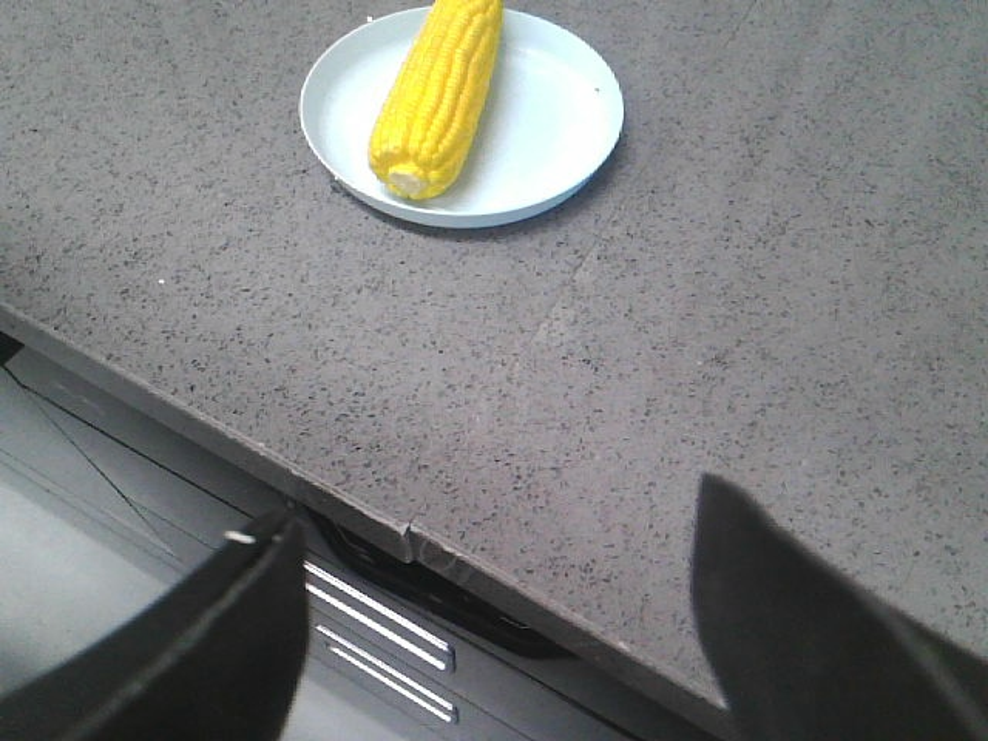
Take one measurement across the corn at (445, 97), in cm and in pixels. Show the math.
Physical size: about 4.9 cm
Edge pixels: (396, 77), (482, 112)
Size in the image = sqrt((482 - 396)^2 + (112 - 77)^2) = 93 px
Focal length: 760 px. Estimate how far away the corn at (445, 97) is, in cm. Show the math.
Depth = focal length * physical size / size in the image = 760 * 4.9 / 93 = 40.0 cm
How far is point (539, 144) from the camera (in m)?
0.445
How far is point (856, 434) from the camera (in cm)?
34.6
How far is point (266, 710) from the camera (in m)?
0.096
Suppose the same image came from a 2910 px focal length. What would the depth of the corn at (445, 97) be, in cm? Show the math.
Depth = focal length * physical size / size in the image = 2910 * 4.9 / 93 = 153.3 cm
